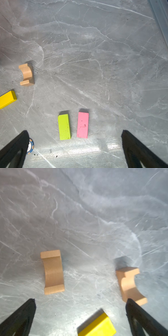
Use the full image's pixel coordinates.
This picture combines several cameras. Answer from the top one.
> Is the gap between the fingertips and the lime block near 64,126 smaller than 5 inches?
No.
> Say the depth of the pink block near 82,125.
It's about 10 inches away.
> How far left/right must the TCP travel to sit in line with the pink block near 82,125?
Approximately 1 inch to the right.
